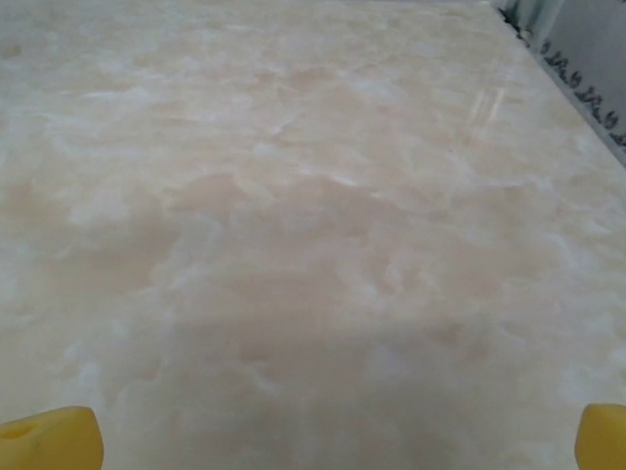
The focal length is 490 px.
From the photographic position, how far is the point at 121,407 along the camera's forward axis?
0.576 ft

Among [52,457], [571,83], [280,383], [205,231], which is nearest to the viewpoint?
[52,457]

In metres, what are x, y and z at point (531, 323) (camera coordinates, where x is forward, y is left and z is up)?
(0.212, -0.099, -0.040)

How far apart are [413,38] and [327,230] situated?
214 mm

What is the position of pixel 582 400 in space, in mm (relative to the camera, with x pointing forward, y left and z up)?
(190, -110, -68)

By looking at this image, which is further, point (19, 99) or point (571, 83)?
point (571, 83)

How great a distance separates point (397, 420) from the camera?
18.0 centimetres

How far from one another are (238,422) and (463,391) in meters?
0.089

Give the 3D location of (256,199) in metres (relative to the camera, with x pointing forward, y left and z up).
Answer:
(0.249, 0.028, 0.018)

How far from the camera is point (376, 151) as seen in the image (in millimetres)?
282

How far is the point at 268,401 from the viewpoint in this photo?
7.12 inches

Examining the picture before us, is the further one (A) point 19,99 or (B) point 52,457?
(A) point 19,99

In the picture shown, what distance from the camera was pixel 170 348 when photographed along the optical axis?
0.192 meters

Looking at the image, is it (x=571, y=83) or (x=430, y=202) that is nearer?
(x=430, y=202)

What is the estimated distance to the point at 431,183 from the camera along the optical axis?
0.268 meters

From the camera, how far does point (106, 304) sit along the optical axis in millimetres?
203

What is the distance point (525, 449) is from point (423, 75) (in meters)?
0.255

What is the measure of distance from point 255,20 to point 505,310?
0.920 ft

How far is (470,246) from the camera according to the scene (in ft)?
0.787

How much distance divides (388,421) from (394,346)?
0.106ft

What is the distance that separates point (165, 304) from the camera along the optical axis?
0.672ft

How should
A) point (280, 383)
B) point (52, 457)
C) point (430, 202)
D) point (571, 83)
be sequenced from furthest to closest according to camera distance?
point (571, 83) → point (430, 202) → point (280, 383) → point (52, 457)

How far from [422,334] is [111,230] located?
14.8 centimetres
